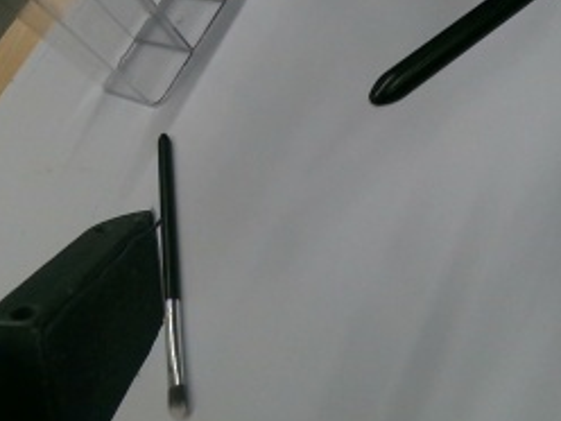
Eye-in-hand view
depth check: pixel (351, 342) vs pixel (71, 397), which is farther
pixel (351, 342)
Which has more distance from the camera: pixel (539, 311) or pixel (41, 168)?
pixel (41, 168)
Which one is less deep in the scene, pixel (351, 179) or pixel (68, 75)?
pixel (351, 179)
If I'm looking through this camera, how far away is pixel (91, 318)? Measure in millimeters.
73 mm
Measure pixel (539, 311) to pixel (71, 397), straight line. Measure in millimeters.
168 mm
